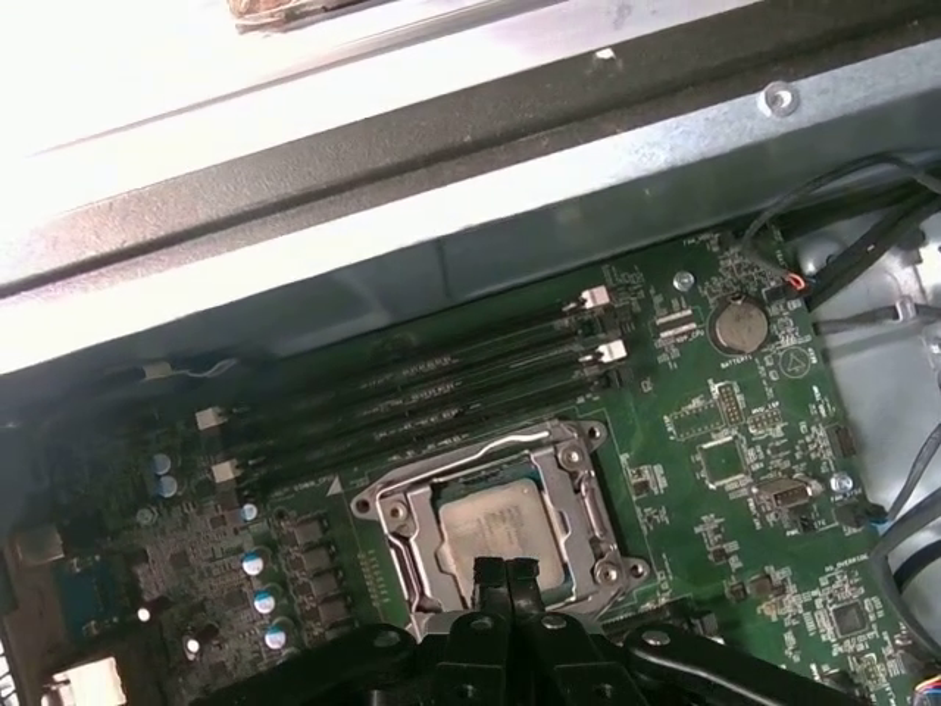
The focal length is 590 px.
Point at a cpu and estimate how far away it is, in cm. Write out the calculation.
Position in the image: (497, 533)
Edges: (441, 562), (551, 529)
Size in pixels = √((551 − 441)² + (562 − 529)²) = 115 px
Physical size ≈ 4.3 cm
Depth = focal length × physical size ÷ size in pixels = 590 × 4.3 ÷ 115 = 22.1 cm
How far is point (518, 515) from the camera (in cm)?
21.8
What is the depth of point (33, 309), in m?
0.08
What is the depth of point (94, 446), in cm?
22.5
